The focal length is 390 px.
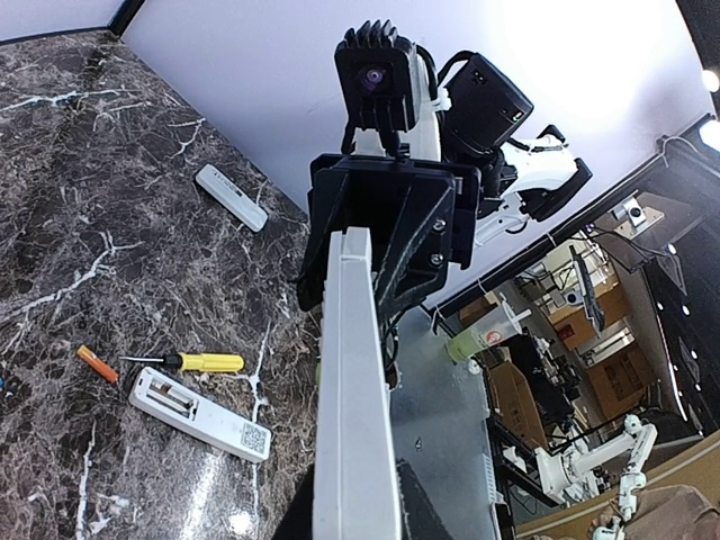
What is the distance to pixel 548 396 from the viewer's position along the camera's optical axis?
10.276 ft

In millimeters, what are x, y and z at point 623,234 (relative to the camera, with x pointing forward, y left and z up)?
(751, -644, 87)

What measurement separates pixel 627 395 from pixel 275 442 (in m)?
6.289

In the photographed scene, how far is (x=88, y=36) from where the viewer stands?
49.8cm

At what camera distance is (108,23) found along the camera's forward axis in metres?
0.582

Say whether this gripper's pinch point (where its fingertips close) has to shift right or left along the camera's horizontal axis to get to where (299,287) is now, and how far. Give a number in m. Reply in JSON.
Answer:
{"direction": "left", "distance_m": 0.025}

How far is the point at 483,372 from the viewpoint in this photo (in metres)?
1.041

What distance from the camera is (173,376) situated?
1.133 ft

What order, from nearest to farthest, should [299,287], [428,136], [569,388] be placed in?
[299,287], [428,136], [569,388]

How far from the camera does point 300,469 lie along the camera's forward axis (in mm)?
397

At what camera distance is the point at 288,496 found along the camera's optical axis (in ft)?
1.181

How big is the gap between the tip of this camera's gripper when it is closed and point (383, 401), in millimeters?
27

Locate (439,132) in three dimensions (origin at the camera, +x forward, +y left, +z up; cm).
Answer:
(25.3, -6.2, 9.7)

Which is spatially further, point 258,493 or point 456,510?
point 456,510

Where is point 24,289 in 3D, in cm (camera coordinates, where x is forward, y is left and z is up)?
(25.9, 29.1, -1.6)

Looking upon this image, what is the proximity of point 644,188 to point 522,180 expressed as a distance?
59.5 centimetres

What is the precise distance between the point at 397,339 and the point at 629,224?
2.022 ft

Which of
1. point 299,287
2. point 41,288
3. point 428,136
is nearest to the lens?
point 299,287

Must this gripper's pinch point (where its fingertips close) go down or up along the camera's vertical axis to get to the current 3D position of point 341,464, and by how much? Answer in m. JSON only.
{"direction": "up", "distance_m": 0.017}

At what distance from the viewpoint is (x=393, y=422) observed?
1.890ft

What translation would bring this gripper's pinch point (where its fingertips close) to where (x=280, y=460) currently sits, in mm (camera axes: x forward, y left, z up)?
(292, 79, -153)

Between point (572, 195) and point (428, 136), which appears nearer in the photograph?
point (428, 136)

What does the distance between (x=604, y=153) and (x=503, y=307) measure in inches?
16.57

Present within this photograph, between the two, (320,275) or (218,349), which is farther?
(218,349)

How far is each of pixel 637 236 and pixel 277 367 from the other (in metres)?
0.805

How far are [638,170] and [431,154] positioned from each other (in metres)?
0.754

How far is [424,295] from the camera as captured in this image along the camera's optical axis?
0.208m
